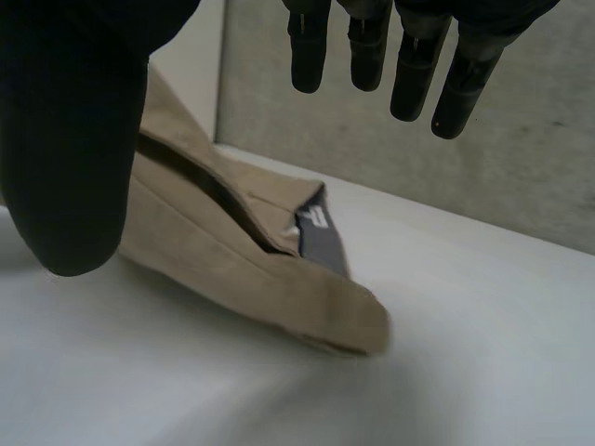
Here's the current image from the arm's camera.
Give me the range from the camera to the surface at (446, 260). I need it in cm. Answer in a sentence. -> The surface at (446, 260) lies at roughly 39.7 cm from the camera.
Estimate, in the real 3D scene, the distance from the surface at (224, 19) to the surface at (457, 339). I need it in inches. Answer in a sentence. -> Between the surface at (224, 19) and the surface at (457, 339), the distance is 33.4 in.
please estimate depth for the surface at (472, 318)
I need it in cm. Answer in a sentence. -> From the viewpoint of this photo, the surface at (472, 318) is 28.7 cm away.
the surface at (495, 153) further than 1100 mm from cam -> no
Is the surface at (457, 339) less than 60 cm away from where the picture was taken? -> yes
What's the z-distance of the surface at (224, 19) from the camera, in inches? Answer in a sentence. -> Along the camera's viewing axis, the surface at (224, 19) is 33.2 in out.
